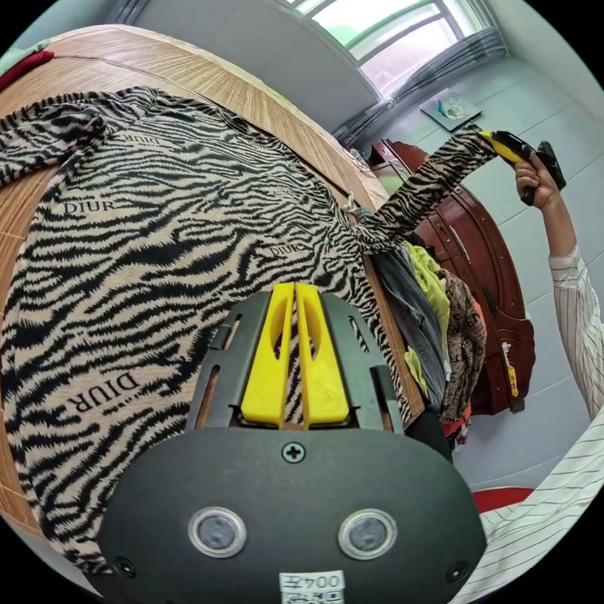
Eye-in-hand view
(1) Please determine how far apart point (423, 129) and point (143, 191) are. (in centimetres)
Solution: 292.6
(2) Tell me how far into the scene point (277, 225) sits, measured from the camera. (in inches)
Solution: 14.7
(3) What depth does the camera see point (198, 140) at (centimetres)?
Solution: 30.3
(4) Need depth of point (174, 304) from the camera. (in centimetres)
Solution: 19.2
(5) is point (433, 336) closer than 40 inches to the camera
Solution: yes
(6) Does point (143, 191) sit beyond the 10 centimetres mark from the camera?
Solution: yes
